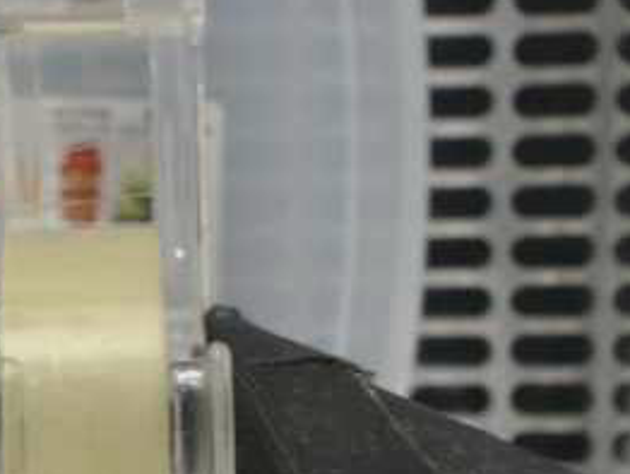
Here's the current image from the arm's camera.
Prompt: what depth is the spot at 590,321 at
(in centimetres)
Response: ~46 cm

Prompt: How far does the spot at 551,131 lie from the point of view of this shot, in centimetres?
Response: ~45 cm

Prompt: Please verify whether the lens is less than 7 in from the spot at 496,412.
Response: nope

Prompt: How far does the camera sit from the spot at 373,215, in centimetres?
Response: ~37 cm

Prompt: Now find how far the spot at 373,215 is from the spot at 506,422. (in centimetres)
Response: ~11 cm

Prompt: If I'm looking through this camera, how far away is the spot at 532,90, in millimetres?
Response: ~459 mm

